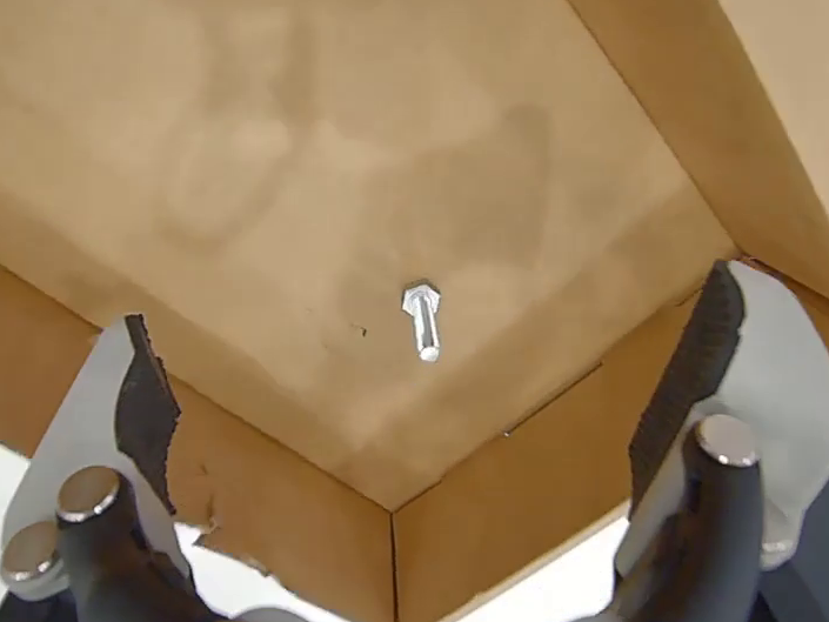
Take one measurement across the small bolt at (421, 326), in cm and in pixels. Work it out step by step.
True size: about 3.1 cm
Edges: (421, 280), (421, 361)
Apparent size = 361 - 280 = 81 px
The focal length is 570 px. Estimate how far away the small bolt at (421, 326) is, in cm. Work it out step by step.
Distance from the camera = focal length * true size / apparent size = 570 * 3.1 / 81 = 21.8 cm
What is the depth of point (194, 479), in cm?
20.1
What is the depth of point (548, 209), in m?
0.21
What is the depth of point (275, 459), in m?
0.24
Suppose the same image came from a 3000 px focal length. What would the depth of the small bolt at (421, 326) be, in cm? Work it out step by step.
Distance from the camera = focal length * true size / apparent size = 3000 * 3.1 / 81 = 114.8 cm
